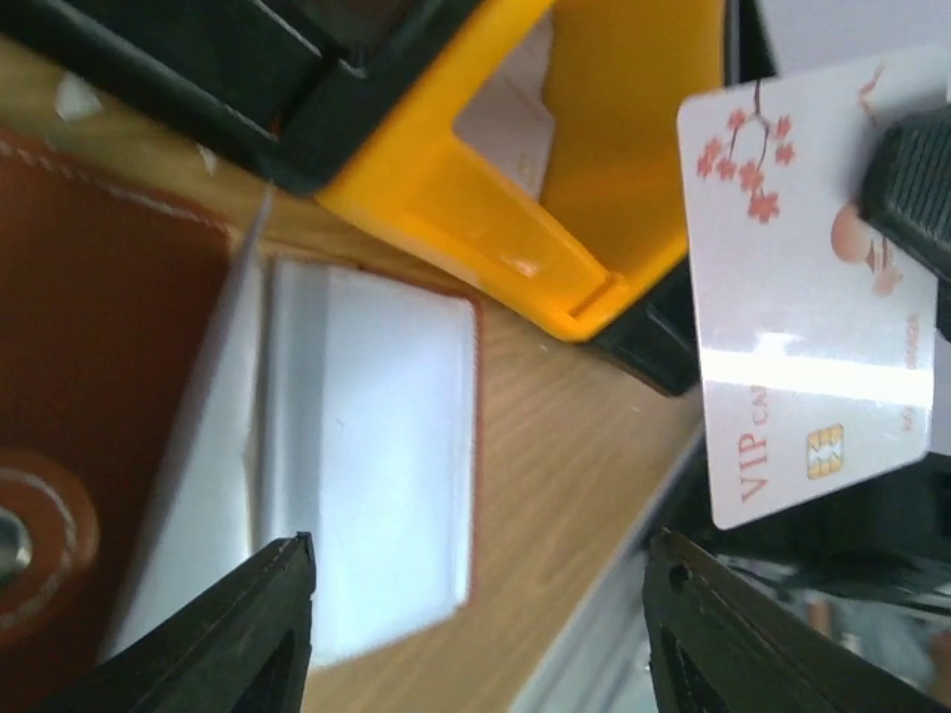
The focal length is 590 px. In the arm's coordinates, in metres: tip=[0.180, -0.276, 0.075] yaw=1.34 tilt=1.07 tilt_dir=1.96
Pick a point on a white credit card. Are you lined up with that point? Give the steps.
White credit card: pixel (818, 312)
Spot straight below the gripper: (264, 535)
Error right in the picture ≈ 0.047 m
Error up in the picture ≈ 0.044 m
Picture right, in the arm's axes = (cos(yaw), sin(yaw)) = (cos(1.34), sin(1.34)) = (0.229, 0.973)
Picture up, in the arm's axes = (-sin(yaw), cos(yaw)) = (-0.973, 0.229)
Move = error right * picture right + error up * picture up = 0.047 * (0.229, 0.973) + 0.044 * (-0.973, 0.229) = (-0.032, 0.056) m
Target = tip + move = (0.180, -0.276) + (-0.032, 0.056) = (0.148, -0.220) m
Length of the move = sqrt((-0.032)^2 + 0.056^2) = 0.064 m
Lined up (within 0.02 m)? 0.064 >= 0.02, so no
